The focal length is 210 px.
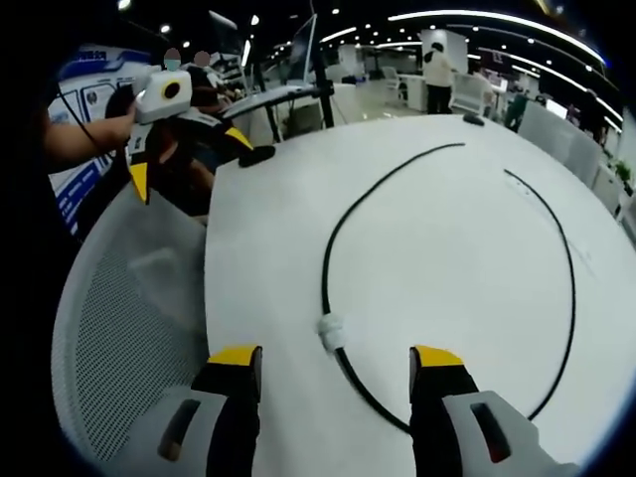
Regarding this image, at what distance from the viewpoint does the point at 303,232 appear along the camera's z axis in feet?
0.934

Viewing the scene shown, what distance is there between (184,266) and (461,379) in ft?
1.097

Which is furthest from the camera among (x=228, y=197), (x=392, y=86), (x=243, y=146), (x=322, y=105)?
(x=392, y=86)

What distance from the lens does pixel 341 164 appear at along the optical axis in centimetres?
40.3

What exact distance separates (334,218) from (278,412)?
249 mm

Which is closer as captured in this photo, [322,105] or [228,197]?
[228,197]

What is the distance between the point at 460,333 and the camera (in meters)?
0.162

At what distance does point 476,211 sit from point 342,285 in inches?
9.58

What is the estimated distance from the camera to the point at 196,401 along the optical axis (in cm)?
4.9

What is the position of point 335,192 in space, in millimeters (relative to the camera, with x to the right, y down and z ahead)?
(13, -91, 338)

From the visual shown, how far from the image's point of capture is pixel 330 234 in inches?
10.84

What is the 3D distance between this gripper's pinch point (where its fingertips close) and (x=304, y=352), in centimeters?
6.8

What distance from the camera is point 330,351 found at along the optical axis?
0.577ft

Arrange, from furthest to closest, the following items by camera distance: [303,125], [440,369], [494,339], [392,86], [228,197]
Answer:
[392,86] → [303,125] → [228,197] → [494,339] → [440,369]

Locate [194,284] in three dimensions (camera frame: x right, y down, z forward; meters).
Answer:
(-0.192, 0.054, 0.258)

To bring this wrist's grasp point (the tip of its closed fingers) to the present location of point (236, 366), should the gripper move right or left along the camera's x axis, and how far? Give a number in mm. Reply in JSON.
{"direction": "left", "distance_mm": 45}

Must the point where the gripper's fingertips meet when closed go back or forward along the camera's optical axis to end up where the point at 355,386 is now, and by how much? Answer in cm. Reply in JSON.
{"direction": "forward", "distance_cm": 2.5}

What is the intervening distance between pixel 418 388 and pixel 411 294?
144 millimetres

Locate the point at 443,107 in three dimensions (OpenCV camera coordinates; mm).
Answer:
(1864, -2239, 2434)

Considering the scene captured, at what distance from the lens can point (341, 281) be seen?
0.225 metres

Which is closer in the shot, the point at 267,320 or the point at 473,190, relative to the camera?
the point at 267,320

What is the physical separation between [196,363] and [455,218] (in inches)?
15.41

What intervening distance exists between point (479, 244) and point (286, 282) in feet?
0.822

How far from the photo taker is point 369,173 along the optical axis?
0.365 meters

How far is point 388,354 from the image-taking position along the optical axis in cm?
16.6

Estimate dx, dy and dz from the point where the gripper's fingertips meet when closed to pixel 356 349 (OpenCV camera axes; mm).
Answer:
(22, 30, 48)

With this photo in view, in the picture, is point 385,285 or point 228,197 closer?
point 385,285
